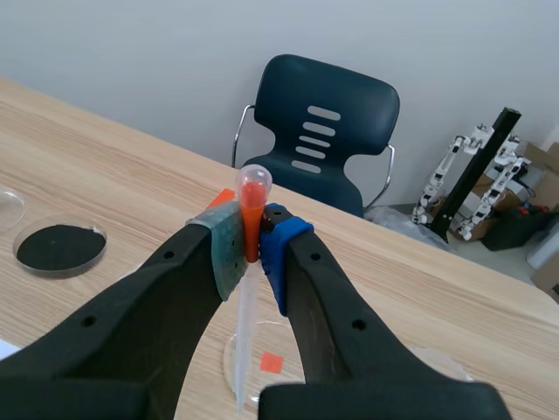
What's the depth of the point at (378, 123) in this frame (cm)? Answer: The point at (378, 123) sits about 107.0 cm away.
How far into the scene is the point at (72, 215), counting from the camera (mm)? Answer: It's about 420 mm away.
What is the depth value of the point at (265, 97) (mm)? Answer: Estimated at 1065 mm.
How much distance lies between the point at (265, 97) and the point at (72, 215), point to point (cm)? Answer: Just about 76.3 cm.
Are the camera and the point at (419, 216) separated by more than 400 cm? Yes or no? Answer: no
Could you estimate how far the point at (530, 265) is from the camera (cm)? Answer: The depth is 189.8 cm.
